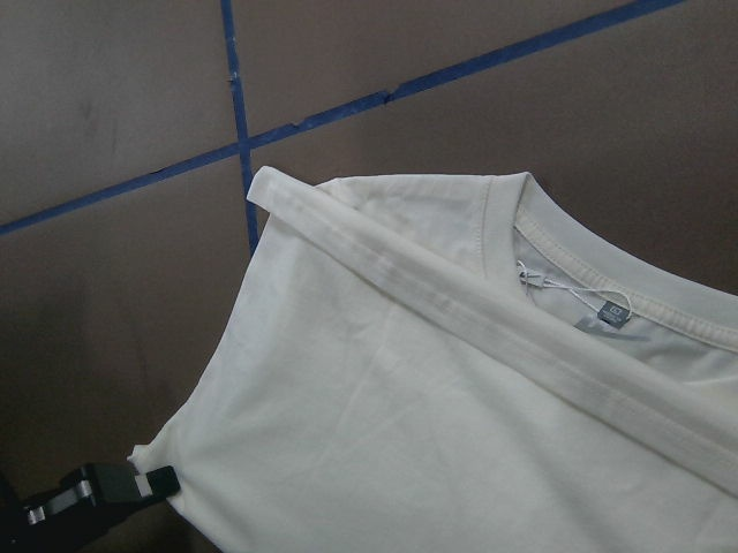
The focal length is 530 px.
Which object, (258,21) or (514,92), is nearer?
(514,92)

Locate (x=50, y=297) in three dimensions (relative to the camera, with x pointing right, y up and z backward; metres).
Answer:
(-0.307, -0.022, -0.511)

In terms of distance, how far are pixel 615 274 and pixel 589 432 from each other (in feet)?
0.301

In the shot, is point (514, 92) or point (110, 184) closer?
point (514, 92)

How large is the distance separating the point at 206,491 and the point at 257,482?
4.6 cm

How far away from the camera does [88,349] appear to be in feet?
1.586

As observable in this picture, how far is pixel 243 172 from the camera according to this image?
0.419m

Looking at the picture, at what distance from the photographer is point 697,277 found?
289mm

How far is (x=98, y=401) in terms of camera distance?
1.555ft

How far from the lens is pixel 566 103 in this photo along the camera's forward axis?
0.322 m

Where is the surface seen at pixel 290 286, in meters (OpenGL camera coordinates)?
(-0.059, -0.008, -0.391)

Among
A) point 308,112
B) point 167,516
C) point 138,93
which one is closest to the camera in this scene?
point 308,112

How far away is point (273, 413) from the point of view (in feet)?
1.272

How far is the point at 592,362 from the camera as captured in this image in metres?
0.302

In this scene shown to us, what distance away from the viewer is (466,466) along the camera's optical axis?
1.084ft

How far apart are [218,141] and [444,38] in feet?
0.639

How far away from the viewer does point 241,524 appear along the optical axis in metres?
0.388

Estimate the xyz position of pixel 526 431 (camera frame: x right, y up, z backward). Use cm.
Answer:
(9.3, -9.4, -31.9)

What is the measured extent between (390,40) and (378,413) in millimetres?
256

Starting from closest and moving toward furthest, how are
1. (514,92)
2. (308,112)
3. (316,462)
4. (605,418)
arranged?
(605,418) < (514,92) < (316,462) < (308,112)

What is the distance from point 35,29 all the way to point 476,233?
522mm

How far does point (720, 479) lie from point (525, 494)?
10.2 centimetres

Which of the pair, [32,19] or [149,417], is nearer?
[149,417]
